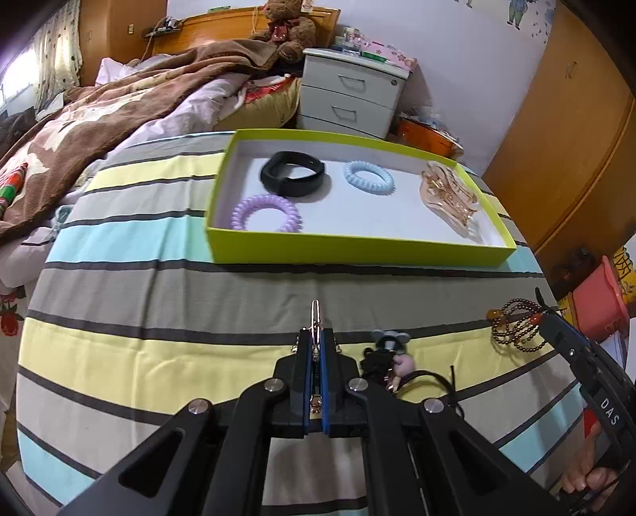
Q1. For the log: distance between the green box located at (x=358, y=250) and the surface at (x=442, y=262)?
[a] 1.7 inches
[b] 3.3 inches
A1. [b]

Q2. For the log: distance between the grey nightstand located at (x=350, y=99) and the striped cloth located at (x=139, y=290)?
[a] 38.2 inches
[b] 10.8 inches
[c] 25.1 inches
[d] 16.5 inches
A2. [a]

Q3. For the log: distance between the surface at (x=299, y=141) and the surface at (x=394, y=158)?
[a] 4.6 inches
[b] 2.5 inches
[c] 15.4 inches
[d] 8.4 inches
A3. [a]

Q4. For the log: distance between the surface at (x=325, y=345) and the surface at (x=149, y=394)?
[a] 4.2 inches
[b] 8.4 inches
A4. [a]

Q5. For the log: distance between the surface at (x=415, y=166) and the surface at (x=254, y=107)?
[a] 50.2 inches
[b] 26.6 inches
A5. [b]

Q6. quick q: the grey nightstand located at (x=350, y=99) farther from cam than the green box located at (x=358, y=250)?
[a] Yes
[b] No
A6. [a]

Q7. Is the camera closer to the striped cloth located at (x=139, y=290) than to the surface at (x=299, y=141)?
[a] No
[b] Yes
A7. [b]

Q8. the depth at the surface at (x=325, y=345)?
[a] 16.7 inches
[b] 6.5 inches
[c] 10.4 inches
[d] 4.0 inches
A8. [d]

